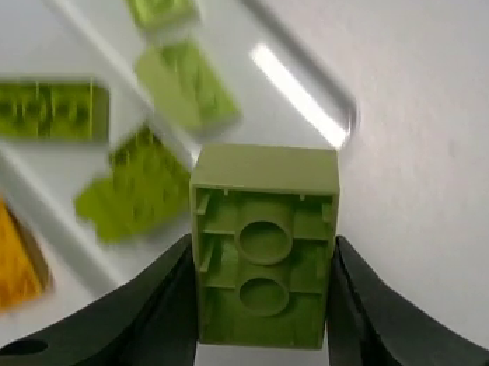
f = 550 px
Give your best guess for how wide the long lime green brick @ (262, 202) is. 3.1cm
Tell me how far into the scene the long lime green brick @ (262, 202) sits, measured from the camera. 11.6cm
